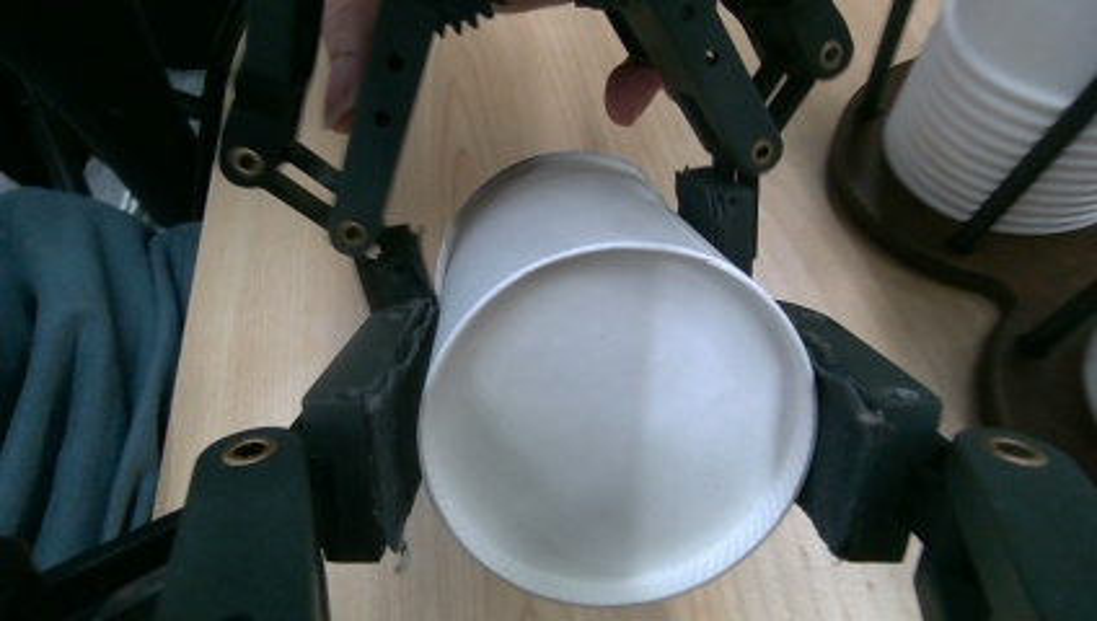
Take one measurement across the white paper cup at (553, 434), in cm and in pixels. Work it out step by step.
Actual size ≈ 5.0 cm
Edges: (455, 537), (720, 260)
Size in pixels = √((720 - 455)² + (537 - 260)²) = 383 px
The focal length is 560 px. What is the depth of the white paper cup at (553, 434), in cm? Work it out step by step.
Depth = focal length × actual size / size in pixels = 560 × 5.0 / 383 = 7.3 cm
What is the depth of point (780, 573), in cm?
15.6
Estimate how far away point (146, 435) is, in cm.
20.2
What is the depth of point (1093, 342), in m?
0.160
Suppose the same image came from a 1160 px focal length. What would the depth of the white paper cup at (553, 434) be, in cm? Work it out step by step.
Depth = focal length × actual size / size in pixels = 1160 × 5.0 / 383 = 15.1 cm
